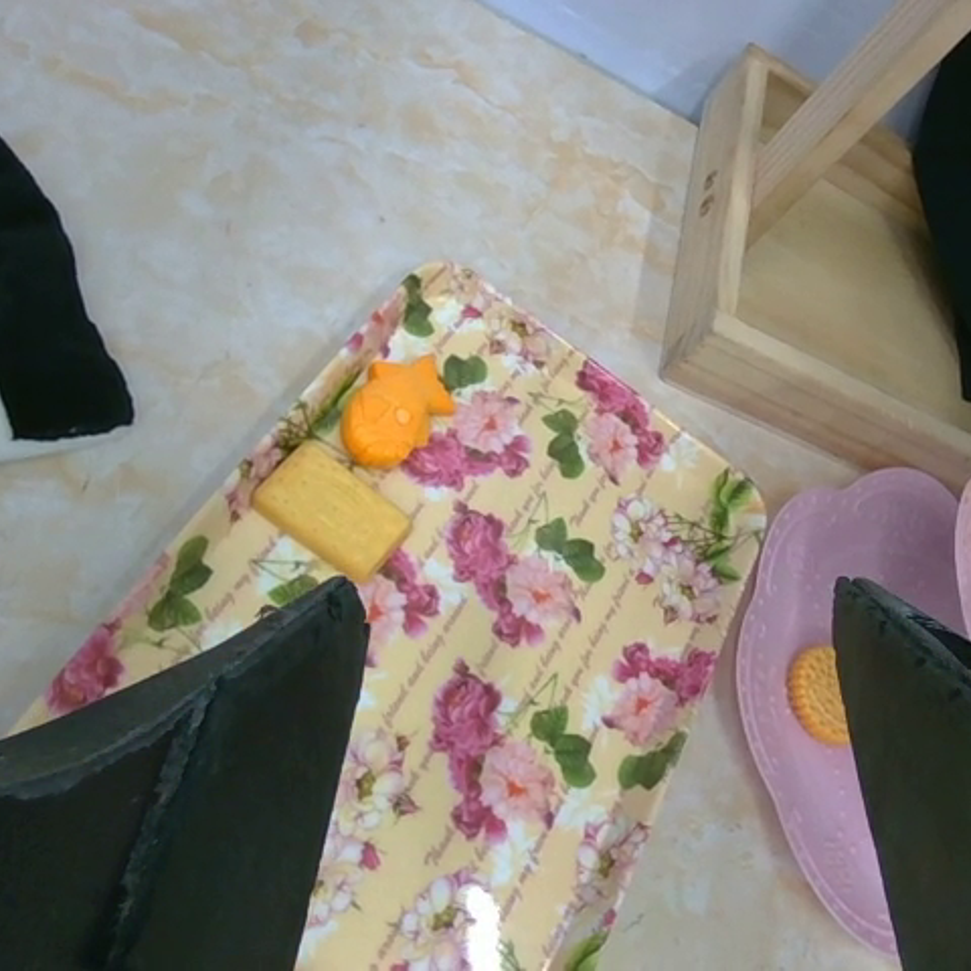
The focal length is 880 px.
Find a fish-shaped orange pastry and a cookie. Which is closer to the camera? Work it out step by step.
Fish-shaped orange pastry: pixel (395, 407), depth ≈ 37.0 cm
Cookie: pixel (818, 694), depth ≈ 41.9 cm
Comparison: 37.0 < 41.9
Answer: fish-shaped orange pastry
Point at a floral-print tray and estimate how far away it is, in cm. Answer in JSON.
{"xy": [535, 607], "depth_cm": 37.9}
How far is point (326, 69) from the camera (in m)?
0.45
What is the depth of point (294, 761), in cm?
11.5
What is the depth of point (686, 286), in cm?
48.2
